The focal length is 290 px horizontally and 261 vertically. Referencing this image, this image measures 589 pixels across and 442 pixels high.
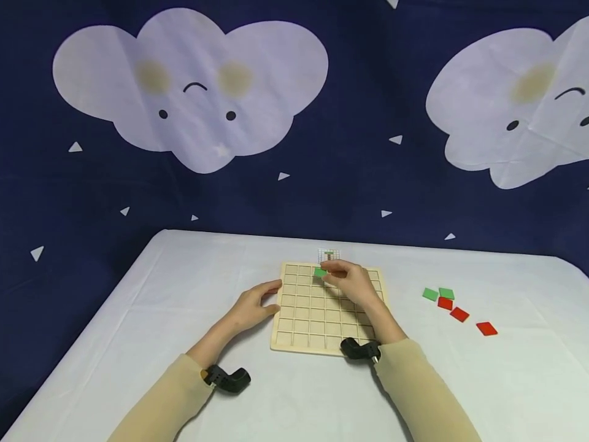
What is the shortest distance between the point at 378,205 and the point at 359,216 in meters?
0.052

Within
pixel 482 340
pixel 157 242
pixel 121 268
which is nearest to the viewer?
pixel 482 340

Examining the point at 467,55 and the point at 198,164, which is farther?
the point at 198,164

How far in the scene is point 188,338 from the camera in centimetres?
50.3

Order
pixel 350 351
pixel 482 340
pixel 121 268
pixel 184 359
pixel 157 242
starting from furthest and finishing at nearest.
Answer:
pixel 157 242, pixel 121 268, pixel 482 340, pixel 350 351, pixel 184 359

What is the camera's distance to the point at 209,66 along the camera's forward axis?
46.5 centimetres

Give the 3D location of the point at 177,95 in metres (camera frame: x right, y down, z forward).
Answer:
(-0.206, -0.246, 0.499)

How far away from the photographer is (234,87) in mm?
488

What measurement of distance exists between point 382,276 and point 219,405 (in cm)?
41.0

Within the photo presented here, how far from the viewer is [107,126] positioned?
0.534 m

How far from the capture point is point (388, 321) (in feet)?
1.561

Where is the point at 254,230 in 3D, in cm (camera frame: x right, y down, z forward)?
(-10.0, 2.6, 70.6)

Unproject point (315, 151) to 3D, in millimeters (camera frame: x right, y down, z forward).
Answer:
(40, -152, 576)

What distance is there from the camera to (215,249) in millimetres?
676

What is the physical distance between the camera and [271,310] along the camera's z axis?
527 millimetres

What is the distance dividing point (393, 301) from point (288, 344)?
0.235 meters

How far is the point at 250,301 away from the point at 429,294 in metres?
0.365

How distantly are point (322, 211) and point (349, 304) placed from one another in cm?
23.3

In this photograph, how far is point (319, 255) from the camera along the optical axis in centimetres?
68.8

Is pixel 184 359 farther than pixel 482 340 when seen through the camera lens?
No

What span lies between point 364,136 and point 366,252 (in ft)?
1.000

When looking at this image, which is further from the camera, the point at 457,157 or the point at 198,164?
the point at 198,164

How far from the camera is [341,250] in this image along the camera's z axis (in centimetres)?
70.4
